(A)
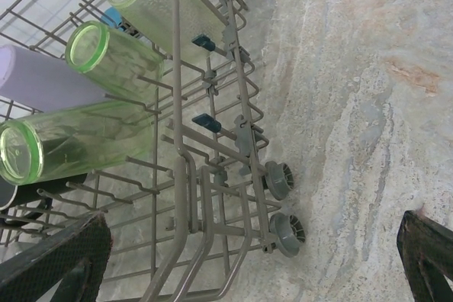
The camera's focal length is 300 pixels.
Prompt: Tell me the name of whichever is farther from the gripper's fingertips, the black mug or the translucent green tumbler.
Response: black mug

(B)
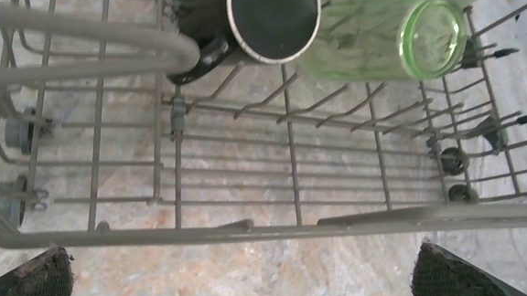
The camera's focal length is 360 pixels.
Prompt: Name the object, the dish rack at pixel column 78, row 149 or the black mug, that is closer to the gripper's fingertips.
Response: black mug

